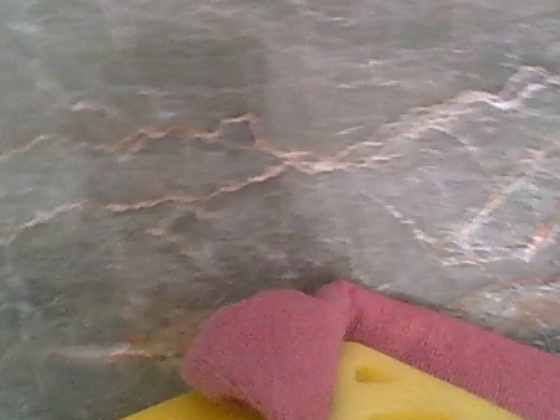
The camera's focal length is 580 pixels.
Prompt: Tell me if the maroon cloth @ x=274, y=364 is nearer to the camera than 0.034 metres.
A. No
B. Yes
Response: A.

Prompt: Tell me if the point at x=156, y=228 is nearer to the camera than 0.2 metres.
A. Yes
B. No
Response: A.

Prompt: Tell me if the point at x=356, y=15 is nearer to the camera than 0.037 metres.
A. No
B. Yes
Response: A.

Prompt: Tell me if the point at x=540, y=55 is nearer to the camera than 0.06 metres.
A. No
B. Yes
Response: A.

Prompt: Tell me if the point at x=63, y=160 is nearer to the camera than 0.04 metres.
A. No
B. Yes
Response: A.

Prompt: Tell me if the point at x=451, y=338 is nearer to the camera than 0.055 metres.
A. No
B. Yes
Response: A.

